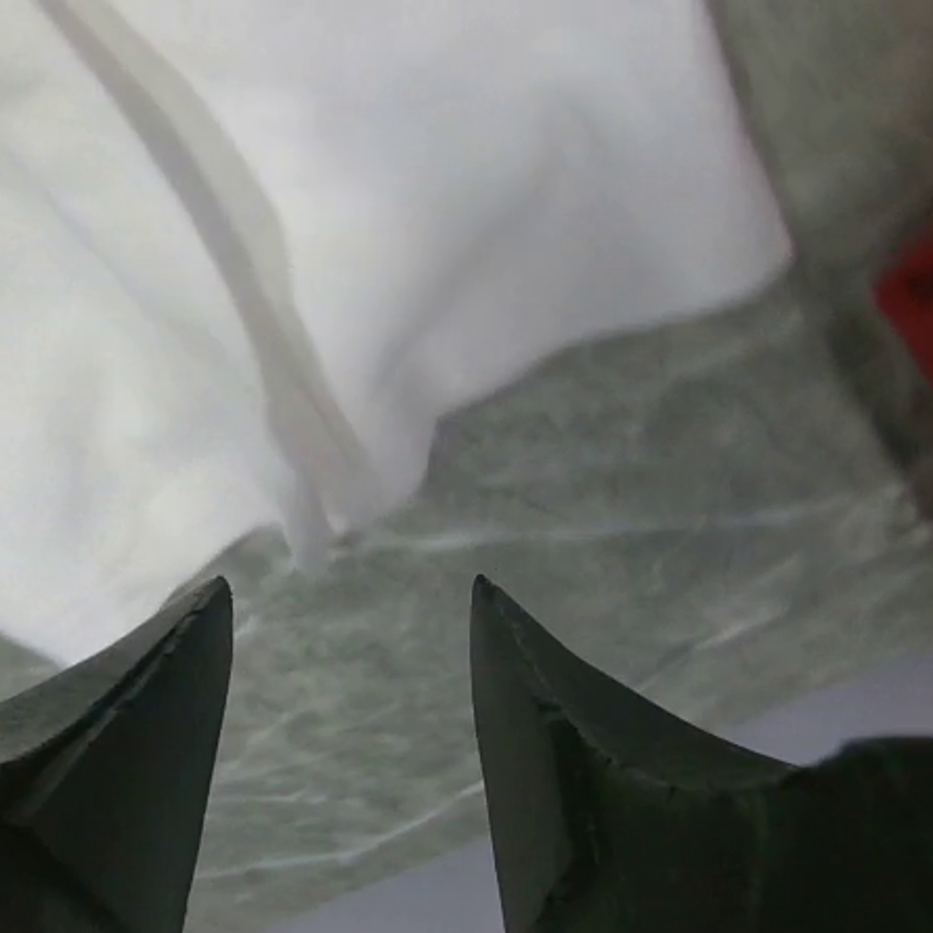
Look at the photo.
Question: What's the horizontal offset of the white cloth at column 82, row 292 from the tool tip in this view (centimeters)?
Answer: Left by 5.5 centimeters

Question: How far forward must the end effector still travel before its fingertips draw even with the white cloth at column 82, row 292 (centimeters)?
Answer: 5.7 centimeters

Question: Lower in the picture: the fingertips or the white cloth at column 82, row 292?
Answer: The fingertips

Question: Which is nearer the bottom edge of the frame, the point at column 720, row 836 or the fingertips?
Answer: The point at column 720, row 836

